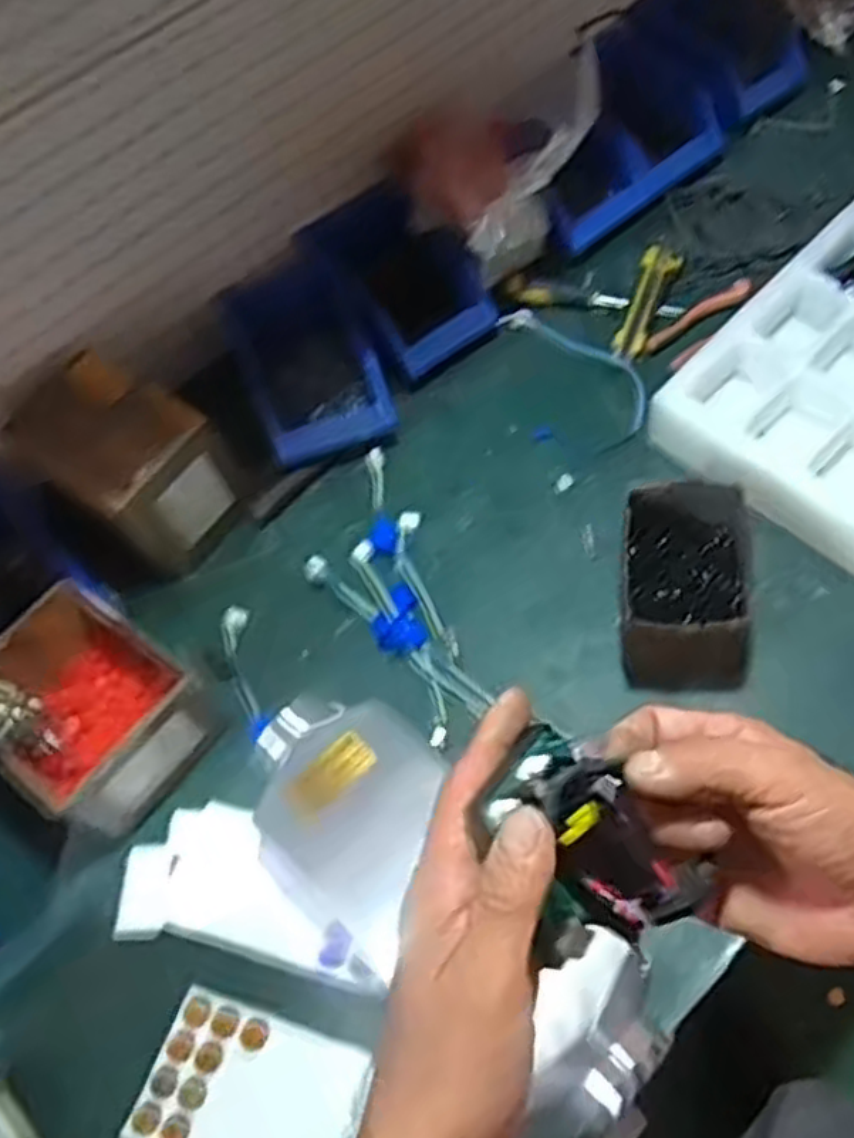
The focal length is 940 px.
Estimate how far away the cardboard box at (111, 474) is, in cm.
83.1
